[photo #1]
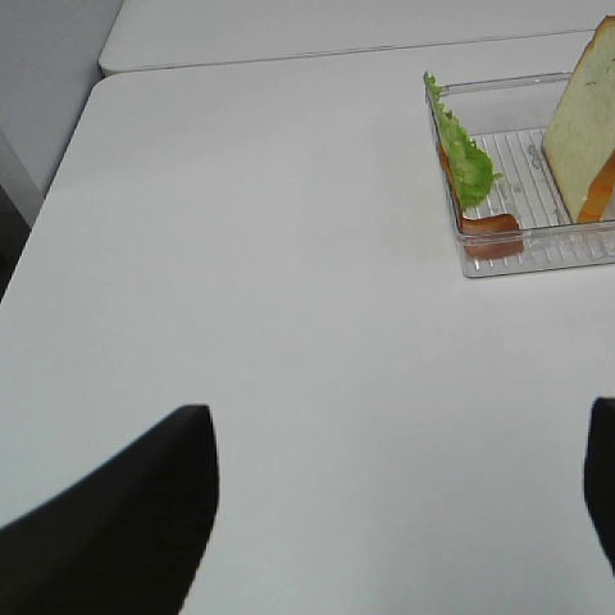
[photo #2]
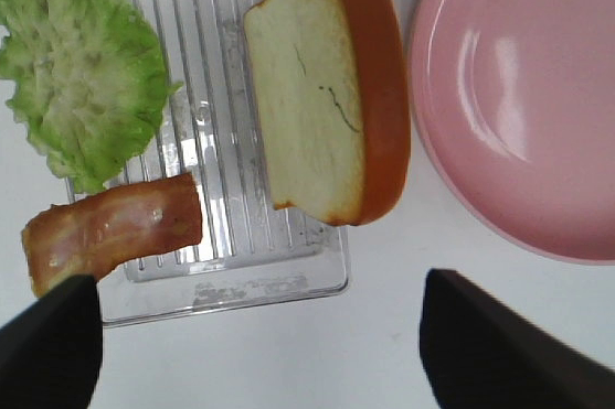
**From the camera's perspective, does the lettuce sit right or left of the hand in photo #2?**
left

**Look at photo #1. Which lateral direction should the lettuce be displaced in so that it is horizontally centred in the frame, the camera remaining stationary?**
left

